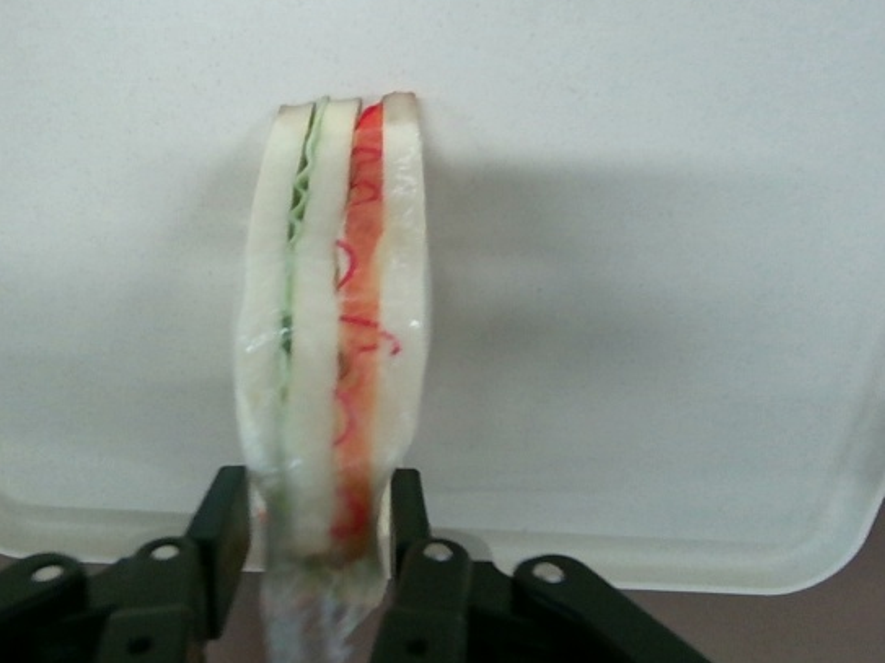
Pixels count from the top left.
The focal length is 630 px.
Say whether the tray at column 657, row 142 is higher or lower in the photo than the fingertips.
higher
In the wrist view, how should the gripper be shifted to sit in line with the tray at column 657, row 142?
4.3 in right, 3.7 in up
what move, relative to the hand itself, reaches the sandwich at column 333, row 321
0.1 in right, 1.8 in up, 0.1 in forward
